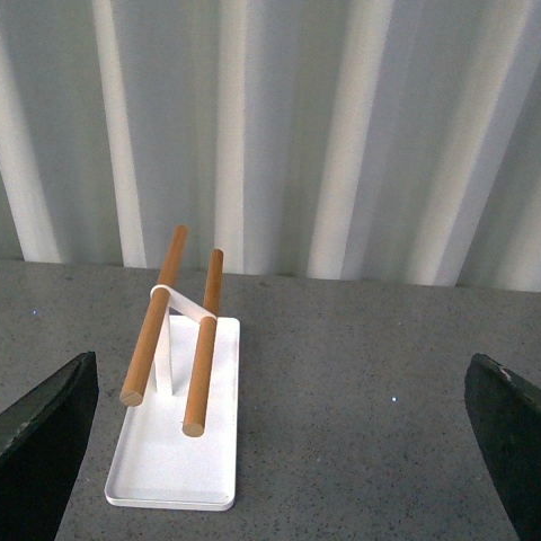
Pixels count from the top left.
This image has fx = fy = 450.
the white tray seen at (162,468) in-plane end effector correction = left 2.9 in, down 10.7 in
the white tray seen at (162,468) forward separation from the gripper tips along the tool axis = 7.1 in
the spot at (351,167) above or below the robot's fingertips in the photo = above
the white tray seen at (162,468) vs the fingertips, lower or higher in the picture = lower
